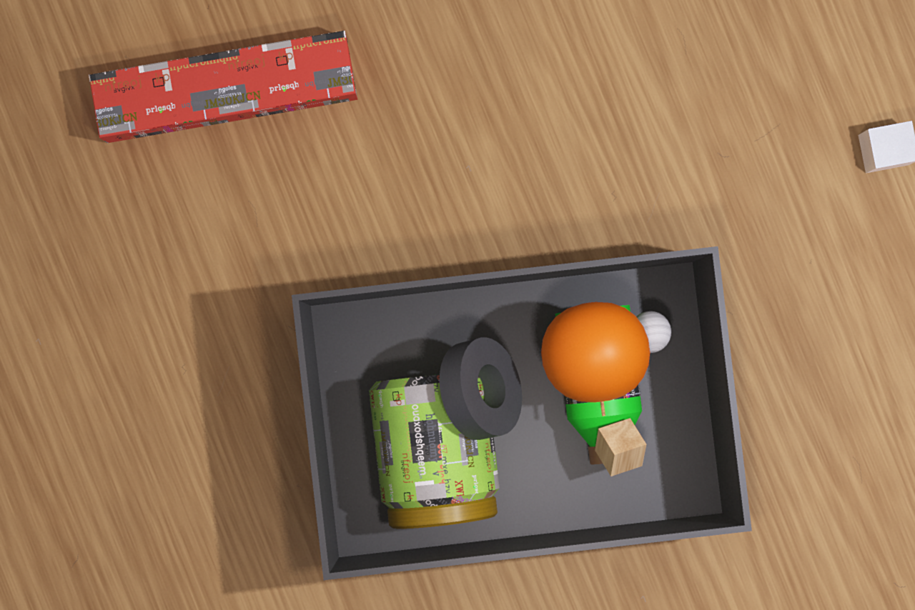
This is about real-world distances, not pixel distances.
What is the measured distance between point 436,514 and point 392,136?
0.296m

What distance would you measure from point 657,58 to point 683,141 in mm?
66

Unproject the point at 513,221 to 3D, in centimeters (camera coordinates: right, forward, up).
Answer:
(4.3, 151.1, 6.3)

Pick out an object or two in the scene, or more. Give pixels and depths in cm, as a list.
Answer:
- jar (429, 458): 141.5 cm
- box (223, 87): 147.7 cm

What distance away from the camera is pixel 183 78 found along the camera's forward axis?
4.846ft

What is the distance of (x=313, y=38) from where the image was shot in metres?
1.478

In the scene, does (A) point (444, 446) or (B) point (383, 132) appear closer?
(A) point (444, 446)

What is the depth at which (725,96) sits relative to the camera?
151.4cm

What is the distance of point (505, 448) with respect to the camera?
1502mm

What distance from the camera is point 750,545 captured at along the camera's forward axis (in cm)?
150.3

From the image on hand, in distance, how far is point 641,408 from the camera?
1469 millimetres

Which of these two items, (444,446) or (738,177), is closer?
(444,446)

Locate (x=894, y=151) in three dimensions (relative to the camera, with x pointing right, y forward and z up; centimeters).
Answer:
(32.4, 147.6, 11.4)

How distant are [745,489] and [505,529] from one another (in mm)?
206

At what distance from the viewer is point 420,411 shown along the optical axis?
4.648 ft

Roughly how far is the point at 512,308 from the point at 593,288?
6.3cm

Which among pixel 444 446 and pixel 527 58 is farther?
pixel 527 58

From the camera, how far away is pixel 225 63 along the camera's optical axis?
147.7 centimetres
